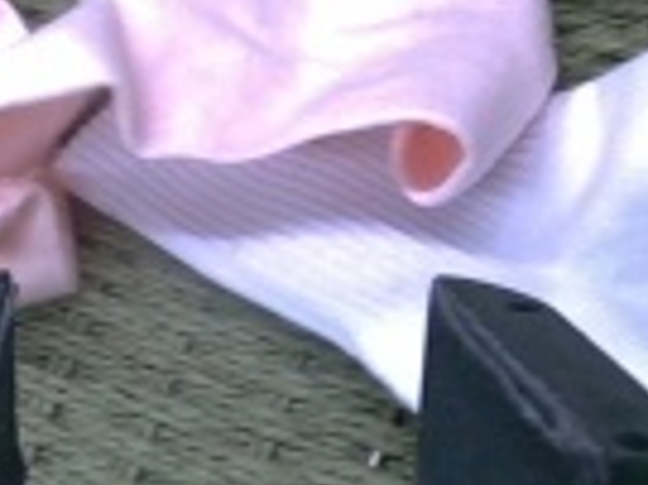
**Question:** Estimate, in the real 3D scene, the distance from the point at (108, 184) to the pink sock seen at (242, 45). Answer in a sentence.
**Answer:** Going straight from the point at (108, 184) to the pink sock seen at (242, 45) covers 4.2 cm.

**Question:** What's the camera depth reading for the pink sock seen at (242, 45)? Answer in a sentence.
**Answer:** The photo places the pink sock seen at (242, 45) at a depth of 22.4 cm.

**Question:** How far is the point at (520, 228) from me, looking through this camera? Answer in a sentence.
**Answer:** The distance from the camera to the point at (520, 228) is 21.1 cm.

**Question:** what's the real distance the point at (559, 160) to the point at (36, 338)
Answer in a sentence.
**Answer:** The actual distance between the point at (559, 160) and the point at (36, 338) is close to 11.8 cm.

**Question:** Compute the depth of the point at (36, 338) in camera coordinates. Answer in a sentence.
**Answer:** From the viewpoint of this photo, the point at (36, 338) is 23.4 cm away.

**Question:** How far from the point at (50, 420) is the point at (520, 228)? Reply in plain English.
**Answer:** Straight-line distance, the point at (520, 228) to the point at (50, 420): 10.7 cm.

**Question:** Could you tell me how far apart the point at (247, 381) and the point at (439, 242) really are? Answer in a sentence.
**Answer:** A string stretched from the point at (247, 381) to the point at (439, 242) would measure 4.9 cm.

